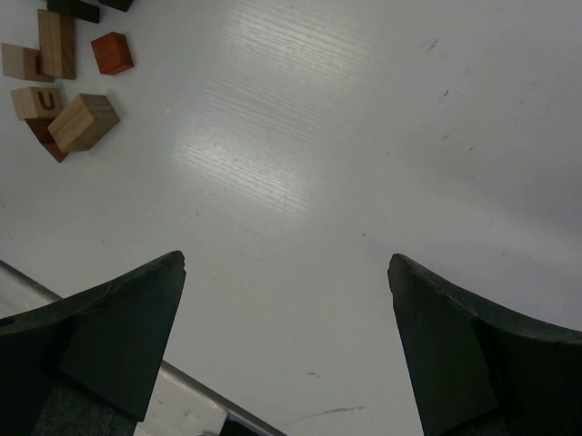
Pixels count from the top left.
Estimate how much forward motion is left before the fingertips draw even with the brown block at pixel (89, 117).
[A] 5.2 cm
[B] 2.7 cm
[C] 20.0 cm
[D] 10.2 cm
[C]
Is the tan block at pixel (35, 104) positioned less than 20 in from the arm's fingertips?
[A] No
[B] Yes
[B]
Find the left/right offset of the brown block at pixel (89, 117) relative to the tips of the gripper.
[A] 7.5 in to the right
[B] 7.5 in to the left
[B]
